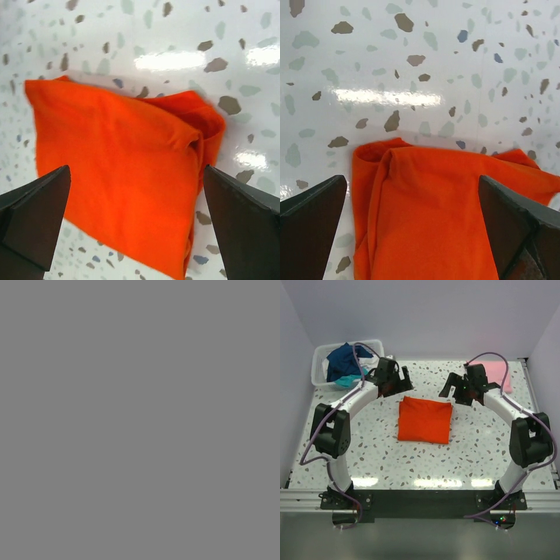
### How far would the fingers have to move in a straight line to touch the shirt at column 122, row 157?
10.5cm

